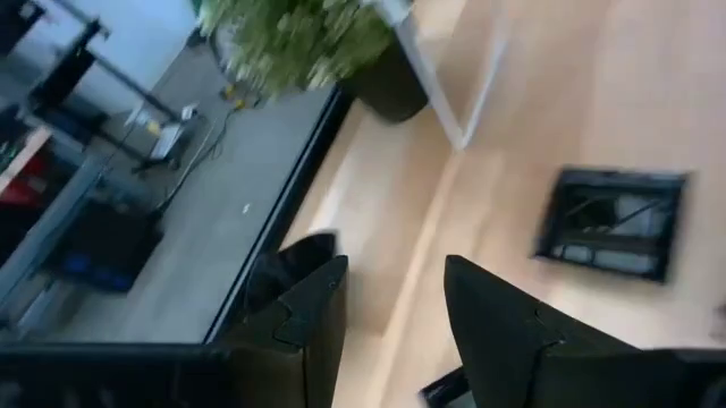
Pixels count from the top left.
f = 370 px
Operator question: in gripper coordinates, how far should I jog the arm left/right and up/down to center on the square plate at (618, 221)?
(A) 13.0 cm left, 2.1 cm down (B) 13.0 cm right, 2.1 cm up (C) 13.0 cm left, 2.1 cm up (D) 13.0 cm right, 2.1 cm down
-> D
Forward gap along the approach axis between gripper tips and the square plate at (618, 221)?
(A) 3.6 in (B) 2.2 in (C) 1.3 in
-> A
